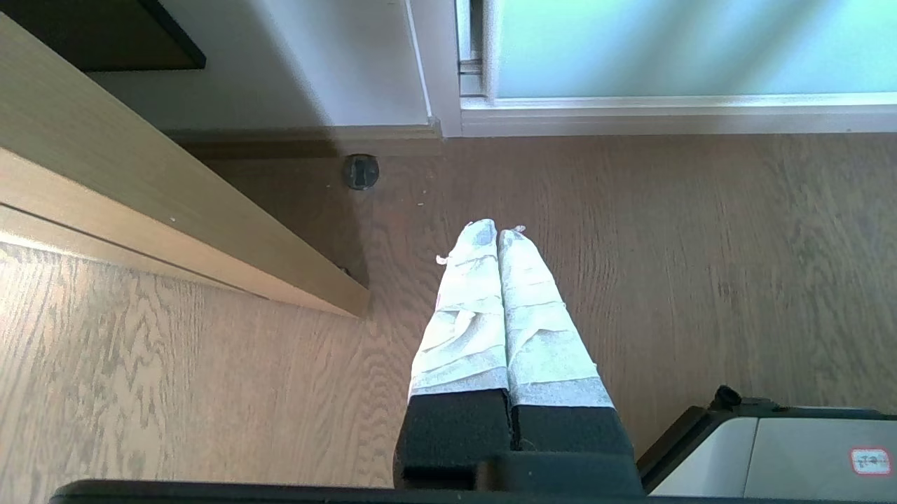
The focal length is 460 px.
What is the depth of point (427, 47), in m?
0.555
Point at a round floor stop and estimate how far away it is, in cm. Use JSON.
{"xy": [359, 172], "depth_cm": 76.1}
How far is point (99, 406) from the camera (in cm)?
69.4
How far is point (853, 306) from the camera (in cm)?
67.7
